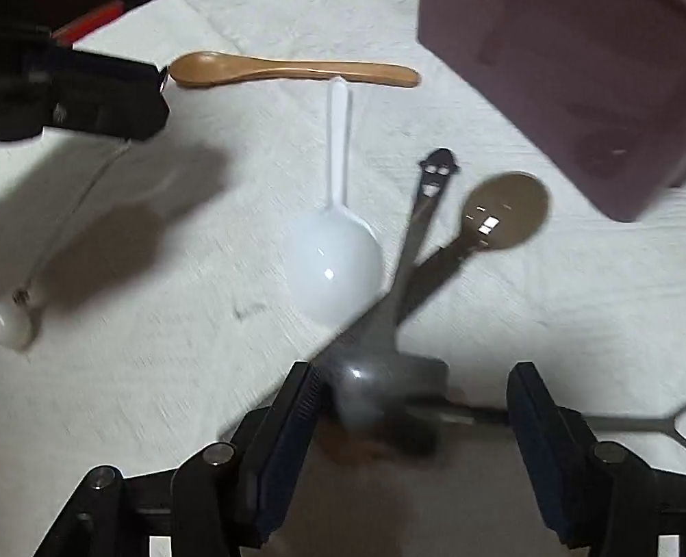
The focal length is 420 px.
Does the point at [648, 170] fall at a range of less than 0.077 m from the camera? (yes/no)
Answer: No.
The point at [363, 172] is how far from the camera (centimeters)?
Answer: 17.9 cm.
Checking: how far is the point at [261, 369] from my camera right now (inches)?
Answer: 5.6 in.
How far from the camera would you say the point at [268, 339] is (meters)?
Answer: 0.146 m.
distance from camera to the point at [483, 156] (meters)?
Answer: 0.181 m.
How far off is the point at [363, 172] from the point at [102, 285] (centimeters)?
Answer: 12.6 cm.
